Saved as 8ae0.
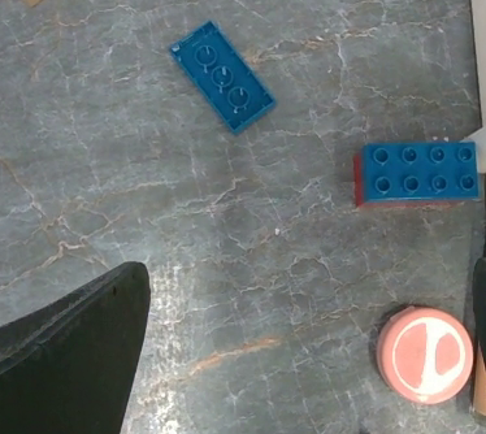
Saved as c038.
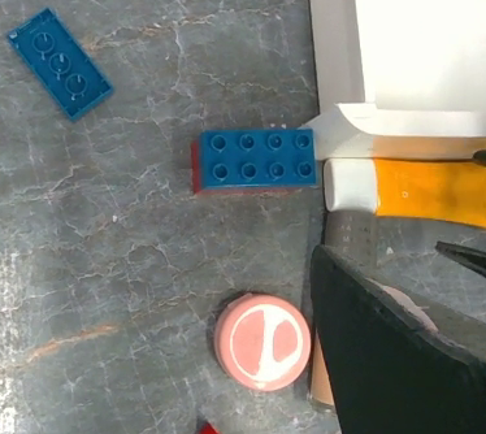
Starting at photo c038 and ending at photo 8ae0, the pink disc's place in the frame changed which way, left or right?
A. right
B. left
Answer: A
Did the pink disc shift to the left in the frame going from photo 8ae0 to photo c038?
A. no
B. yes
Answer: B
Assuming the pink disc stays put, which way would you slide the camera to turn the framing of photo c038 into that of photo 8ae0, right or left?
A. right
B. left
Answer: B
